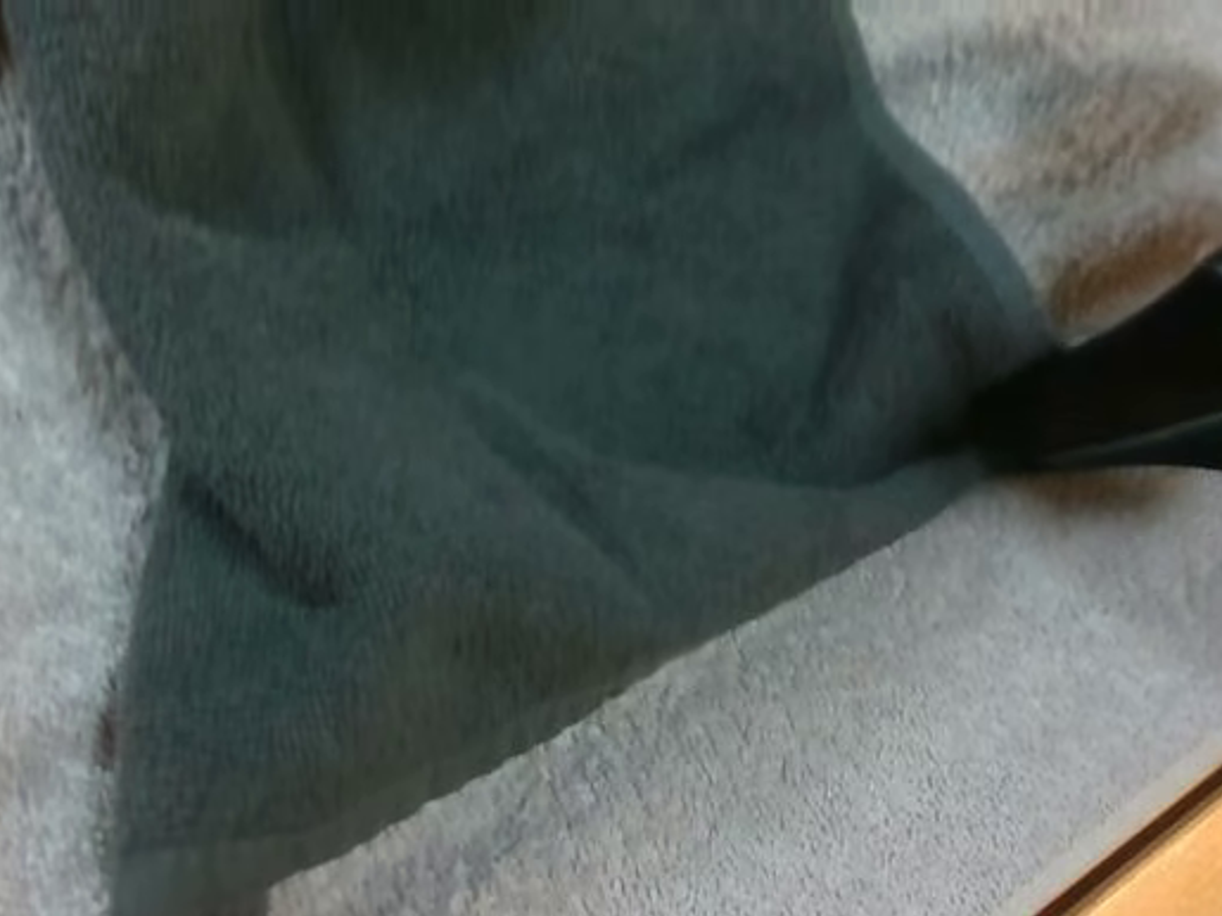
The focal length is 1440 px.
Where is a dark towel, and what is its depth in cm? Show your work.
Position in the image: (551, 326)
Opposite edges: (173, 461), (1021, 362)
Span in the image = √((1021 - 173)² + (461 - 362)²) = 854 px
Actual span ≈ 20.6 cm
Depth = focal length · actual span / span in the image = 1440 · 20.6 / 854 = 34.7 cm
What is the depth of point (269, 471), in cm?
28.9
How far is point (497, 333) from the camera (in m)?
0.335
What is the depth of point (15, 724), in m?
0.284
